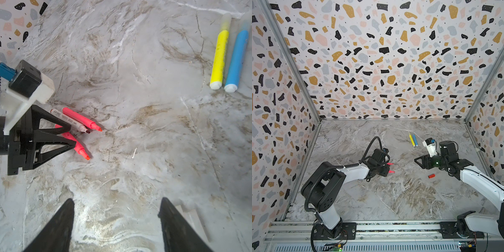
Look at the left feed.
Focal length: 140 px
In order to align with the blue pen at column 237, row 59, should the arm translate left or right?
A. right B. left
A. right
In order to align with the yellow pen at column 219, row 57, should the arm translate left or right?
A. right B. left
A. right
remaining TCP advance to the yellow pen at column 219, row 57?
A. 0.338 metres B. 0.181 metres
B. 0.181 metres
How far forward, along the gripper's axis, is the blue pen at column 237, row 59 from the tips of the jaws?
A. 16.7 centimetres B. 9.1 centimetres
A. 16.7 centimetres
